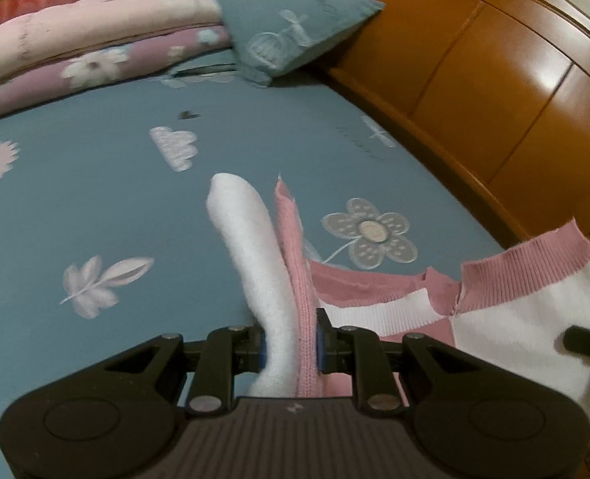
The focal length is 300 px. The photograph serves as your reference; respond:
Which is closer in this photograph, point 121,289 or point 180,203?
point 121,289

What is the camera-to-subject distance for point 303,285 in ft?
0.46

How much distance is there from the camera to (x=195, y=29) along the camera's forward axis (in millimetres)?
619

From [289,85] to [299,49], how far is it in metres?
0.11

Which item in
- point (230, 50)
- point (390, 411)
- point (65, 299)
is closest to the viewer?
point (390, 411)

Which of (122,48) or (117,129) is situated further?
(122,48)

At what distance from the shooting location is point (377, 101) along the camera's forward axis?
2.309ft

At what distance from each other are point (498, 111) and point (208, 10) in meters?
0.75

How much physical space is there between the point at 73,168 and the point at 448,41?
2.661ft

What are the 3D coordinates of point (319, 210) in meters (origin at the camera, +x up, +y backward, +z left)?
(0.045, -0.470, -0.038)

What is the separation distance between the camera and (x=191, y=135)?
0.50 meters

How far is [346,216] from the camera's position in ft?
1.57

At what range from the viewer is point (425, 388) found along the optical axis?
0.07 m

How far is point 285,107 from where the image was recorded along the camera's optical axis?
2.134 ft

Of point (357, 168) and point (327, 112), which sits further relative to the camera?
point (327, 112)

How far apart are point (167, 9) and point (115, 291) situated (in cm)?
68.1

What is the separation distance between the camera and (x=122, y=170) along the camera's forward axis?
40.3 centimetres

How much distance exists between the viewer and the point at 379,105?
70.0 centimetres

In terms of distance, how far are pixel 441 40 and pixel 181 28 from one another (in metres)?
0.64

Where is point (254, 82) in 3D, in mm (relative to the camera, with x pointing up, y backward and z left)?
(397, -689, 101)

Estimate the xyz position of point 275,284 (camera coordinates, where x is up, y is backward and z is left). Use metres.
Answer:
(-0.019, -0.128, 0.008)

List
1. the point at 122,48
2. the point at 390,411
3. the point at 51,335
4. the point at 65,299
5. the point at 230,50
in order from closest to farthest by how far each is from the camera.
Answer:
the point at 390,411 → the point at 51,335 → the point at 65,299 → the point at 122,48 → the point at 230,50

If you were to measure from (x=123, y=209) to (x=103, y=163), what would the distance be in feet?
0.37
